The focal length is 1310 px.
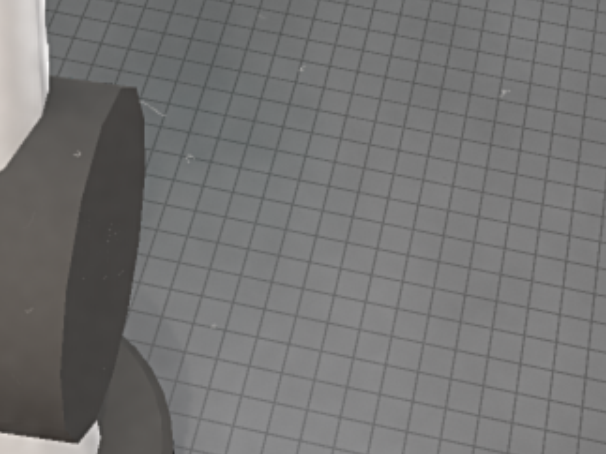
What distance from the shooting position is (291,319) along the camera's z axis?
0.596 meters

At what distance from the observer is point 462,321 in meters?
0.599

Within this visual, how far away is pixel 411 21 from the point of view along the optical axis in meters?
0.696

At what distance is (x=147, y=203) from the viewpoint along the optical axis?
626mm

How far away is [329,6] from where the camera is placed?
2.294ft

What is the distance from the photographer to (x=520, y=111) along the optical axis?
66.7 cm

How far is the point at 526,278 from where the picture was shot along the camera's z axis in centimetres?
61.3

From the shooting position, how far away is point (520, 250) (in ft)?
2.040
